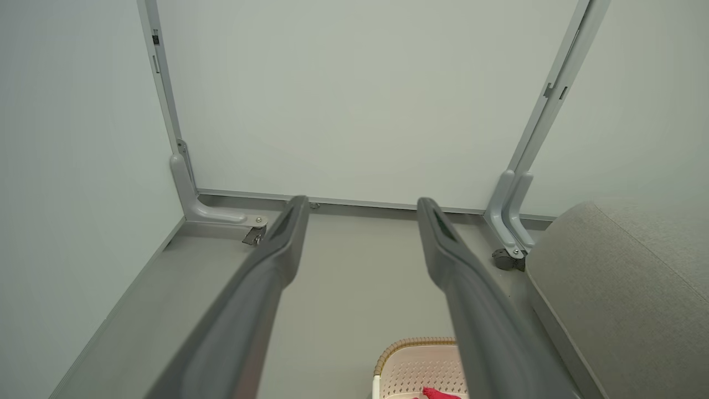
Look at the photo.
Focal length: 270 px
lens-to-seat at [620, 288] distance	42.5 cm
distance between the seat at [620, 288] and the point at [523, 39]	56.9 cm
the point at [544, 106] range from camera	73.8 cm
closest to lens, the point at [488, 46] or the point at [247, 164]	the point at [488, 46]
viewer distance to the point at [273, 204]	90.9 cm
